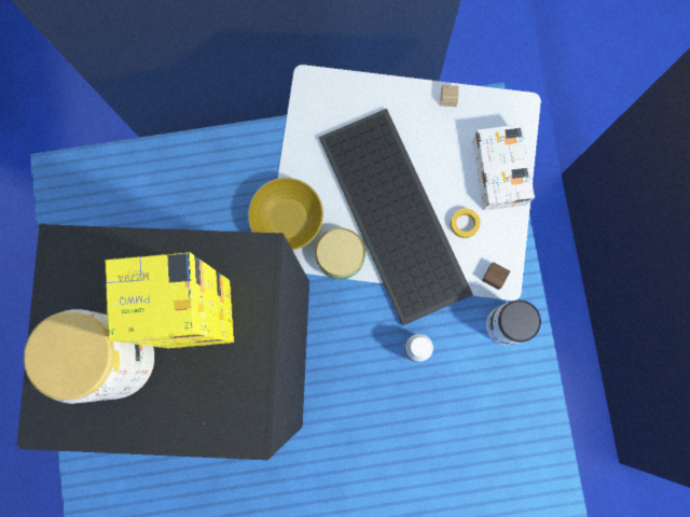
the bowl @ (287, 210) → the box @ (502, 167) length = 0.37 m
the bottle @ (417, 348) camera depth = 1.20 m
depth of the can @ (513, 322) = 1.17 m
